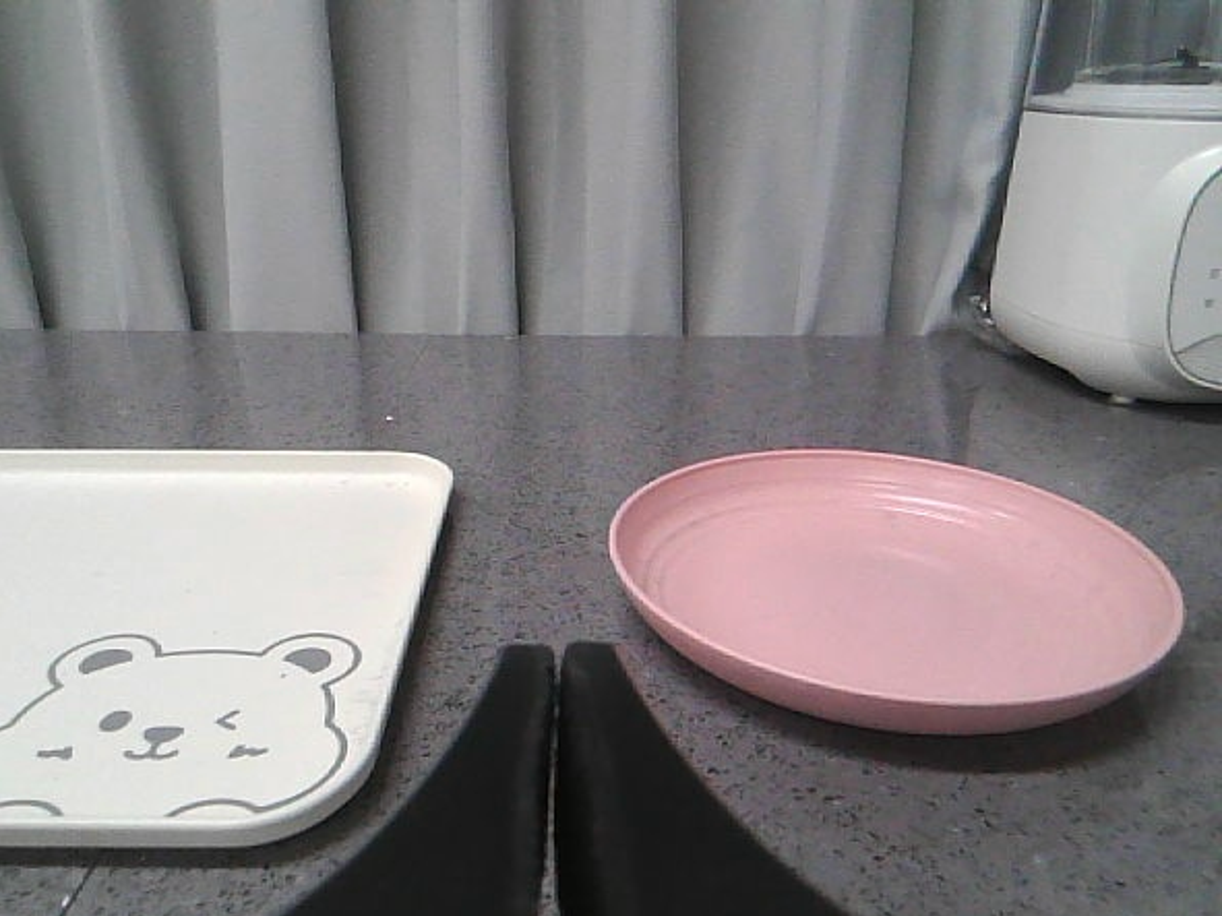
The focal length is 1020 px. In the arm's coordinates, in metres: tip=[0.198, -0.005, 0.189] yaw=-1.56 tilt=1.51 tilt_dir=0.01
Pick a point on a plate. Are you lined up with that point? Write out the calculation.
Plate: at (892, 582)
Spot straight below the gripper: below the picture
Offset right in the picture ~ 0.130 m
Offset up in the picture ~ 0.246 m
Picture right, in the arm's axes = (cos(yaw), sin(yaw)) = (cos(-1.56), sin(-1.56)) = (0.011, -1.000)
Picture up, in the arm's axes = (-sin(yaw), cos(yaw)) = (1.000, 0.011)
Move = offset right * picture right + offset up * picture up = 0.130 * (0.011, -1.000) + 0.246 * (1.000, 0.011) = (0.247, -0.127) m
Target = tip + move = (0.198, -0.005) + (0.247, -0.127) = (0.445, -0.132) m
Distance to move = sqrt(0.247**2 + (-0.127)**2) = 0.278 m
Lined up (within 0.02 m)? 0.278 >= 0.02, so no
